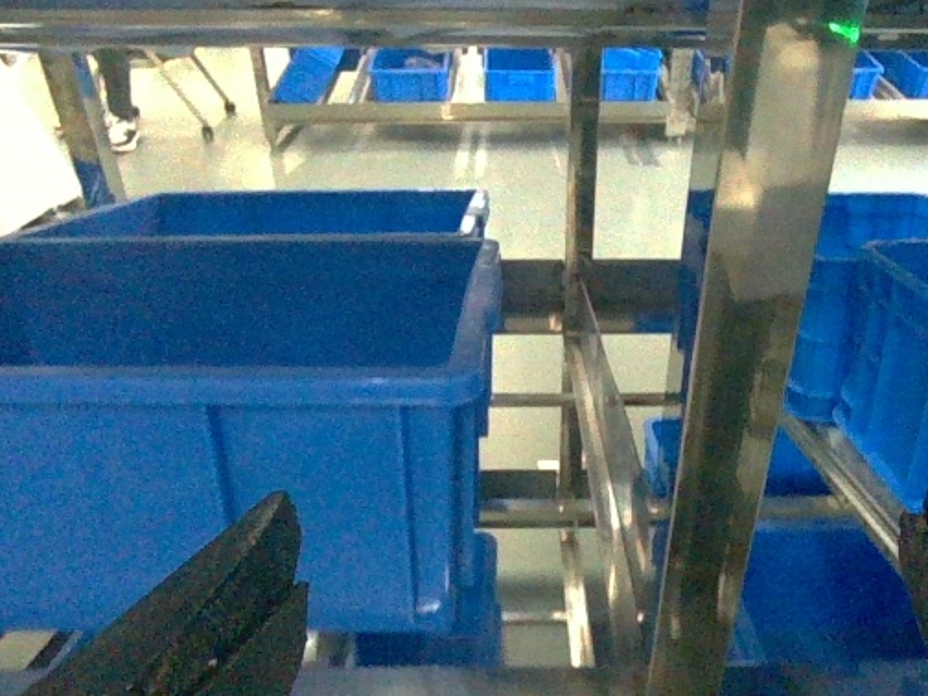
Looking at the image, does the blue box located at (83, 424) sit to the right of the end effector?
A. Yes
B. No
B
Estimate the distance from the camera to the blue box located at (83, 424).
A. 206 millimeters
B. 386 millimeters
B
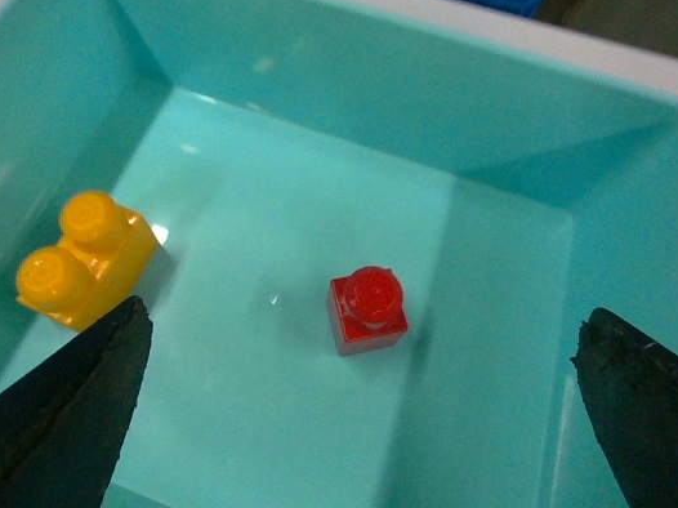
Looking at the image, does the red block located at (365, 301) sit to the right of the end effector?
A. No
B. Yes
B
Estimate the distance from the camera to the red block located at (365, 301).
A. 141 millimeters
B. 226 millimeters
B
